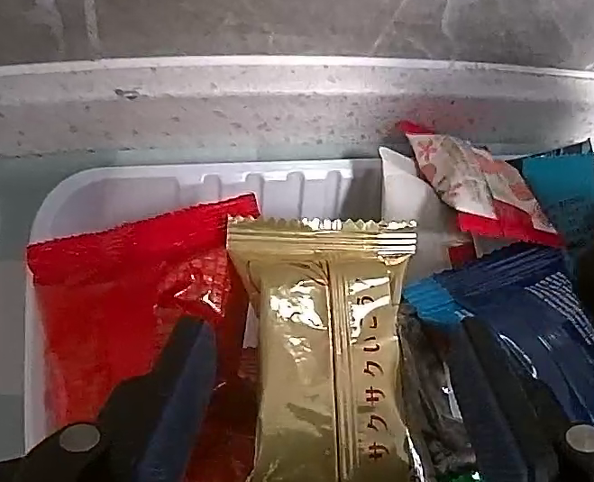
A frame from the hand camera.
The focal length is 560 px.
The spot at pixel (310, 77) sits 7.7 in from the camera.
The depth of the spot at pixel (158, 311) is 5.5 in.
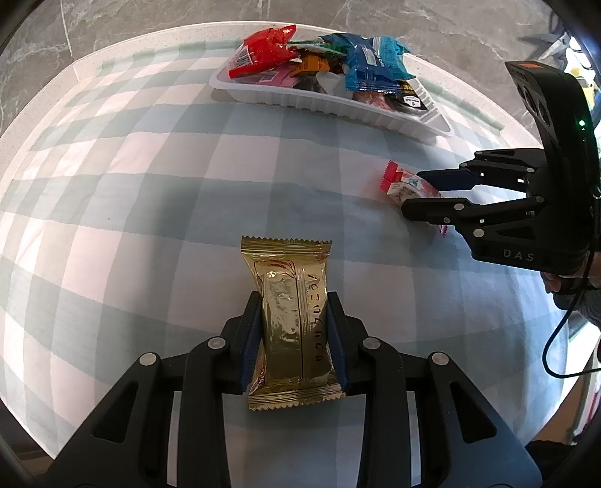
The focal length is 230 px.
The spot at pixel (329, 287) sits 5.6 in from the camera.
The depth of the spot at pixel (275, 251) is 4.8 in.
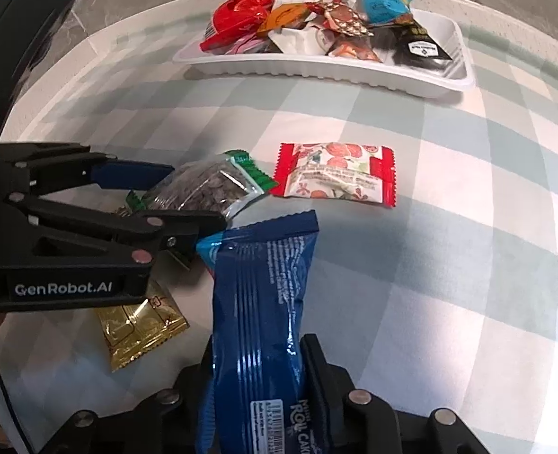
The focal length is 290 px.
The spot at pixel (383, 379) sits 4.3 in from the camera.
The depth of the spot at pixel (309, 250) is 5.1 in.
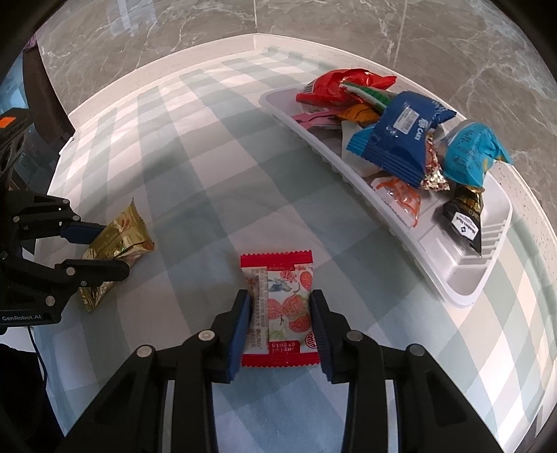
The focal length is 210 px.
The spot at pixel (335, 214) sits 6.3 in from the camera.
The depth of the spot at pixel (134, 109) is 11.3 in.
